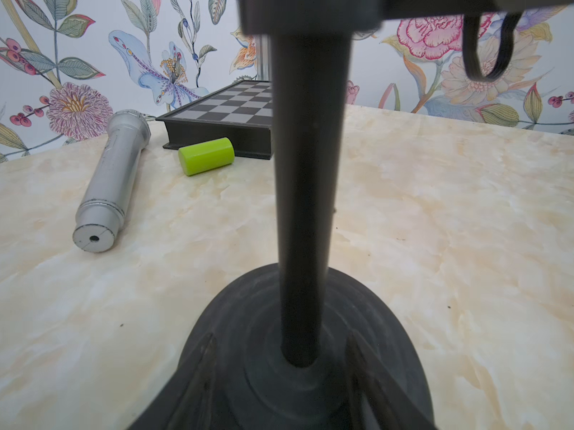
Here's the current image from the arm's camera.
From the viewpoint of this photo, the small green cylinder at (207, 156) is 10.5 inches away.
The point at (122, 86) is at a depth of 16.4 inches.
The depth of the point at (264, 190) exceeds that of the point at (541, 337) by 4.6 inches.
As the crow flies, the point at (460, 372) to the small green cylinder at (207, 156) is 10.4 inches.
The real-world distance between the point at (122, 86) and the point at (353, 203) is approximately 17.7 inches.
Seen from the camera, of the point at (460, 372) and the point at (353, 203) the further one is the point at (353, 203).
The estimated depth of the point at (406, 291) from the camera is 6.2 inches.
